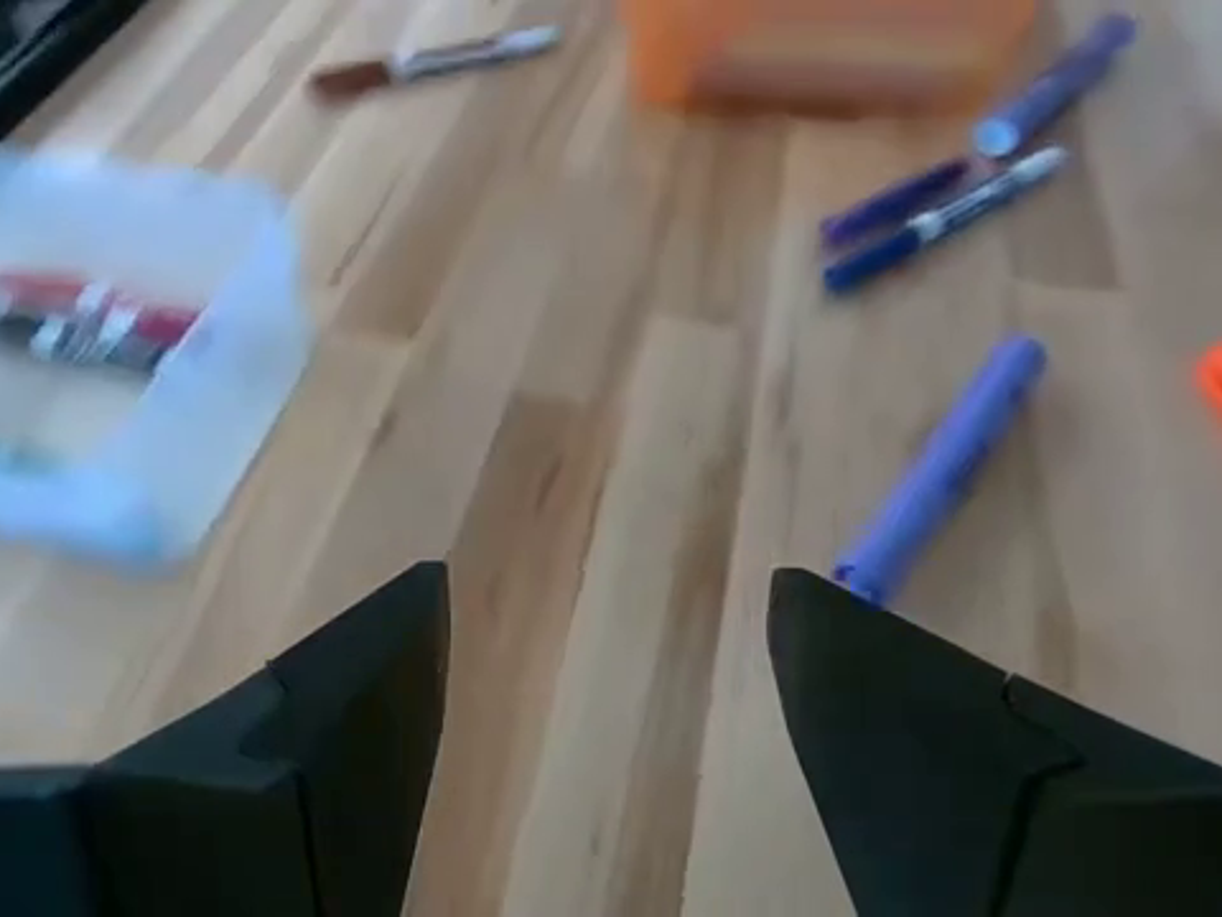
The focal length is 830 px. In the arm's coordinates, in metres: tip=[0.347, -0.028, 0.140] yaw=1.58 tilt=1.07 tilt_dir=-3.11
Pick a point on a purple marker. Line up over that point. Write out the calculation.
Purple marker: pixel (910, 194)
Where the gripper would land: (613, 884)
Gap right in the picture ~ 0.138 m
Gap up in the picture ~ 0.263 m
Picture right, in the arm's axes = (cos(yaw), sin(yaw)) = (cos(1.58), sin(1.58)) = (-0.009, 1.000)
Picture up, in the arm's axes = (-sin(yaw), cos(yaw)) = (-1.000, -0.009)
Move = gap right * picture right + gap up * picture up = 0.138 * (-0.009, 1.000) + 0.263 * (-1.000, -0.009) = (-0.264, 0.136) m
Target = tip + move = (0.347, -0.028) + (-0.264, 0.136) = (0.083, 0.108) m
Distance to move = sqrt((-0.264)**2 + 0.136**2) = 0.297 m
Already lined up (within 0.02 m)? 0.297 >= 0.02, so no
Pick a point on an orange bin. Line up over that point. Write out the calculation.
Orange bin: pixel (831, 54)
Where the gripper would land: (613, 884)
Gap right in the picture ~ 0.114 m
Gap up in the picture ~ 0.333 m
Picture right, in the arm's axes = (cos(yaw), sin(yaw)) = (cos(1.58), sin(1.58)) = (-0.009, 1.000)
Picture up, in the arm's axes = (-sin(yaw), cos(yaw)) = (-1.000, -0.009)
Move = gap right * picture right + gap up * picture up = 0.114 * (-0.009, 1.000) + 0.333 * (-1.000, -0.009) = (-0.334, 0.111) m
Target = tip + move = (0.347, -0.028) + (-0.334, 0.111) = (0.013, 0.083) m
Distance to move = sqrt((-0.334)**2 + 0.111**2) = 0.352 m
Already lined up (within 0.02 m)? 0.352 >= 0.02, so no
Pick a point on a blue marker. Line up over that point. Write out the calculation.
Blue marker: pixel (1029, 174)
Where the gripper would land: (613, 884)
Gap right in the picture ~ 0.189 m
Gap up in the picture ~ 0.268 m
Picture right, in the arm's axes = (cos(yaw), sin(yaw)) = (cos(1.58), sin(1.58)) = (-0.009, 1.000)
Picture up, in the arm's axes = (-sin(yaw), cos(yaw)) = (-1.000, -0.009)
Move = gap right * picture right + gap up * picture up = 0.189 * (-0.009, 1.000) + 0.268 * (-1.000, -0.009) = (-0.270, 0.187) m
Target = tip + move = (0.347, -0.028) + (-0.270, 0.187) = (0.077, 0.159) m
Distance to move = sqrt((-0.270)**2 + 0.187**2) = 0.328 m
Already lined up (within 0.02 m)? 0.328 >= 0.02, so no
